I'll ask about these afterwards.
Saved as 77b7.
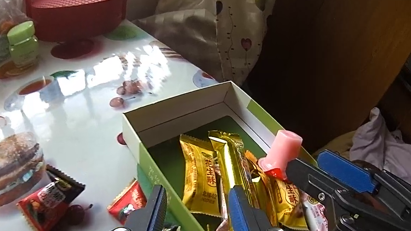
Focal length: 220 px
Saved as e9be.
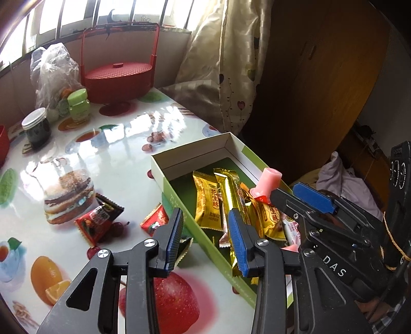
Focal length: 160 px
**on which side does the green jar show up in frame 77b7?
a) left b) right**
a

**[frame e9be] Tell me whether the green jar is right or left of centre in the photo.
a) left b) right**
a

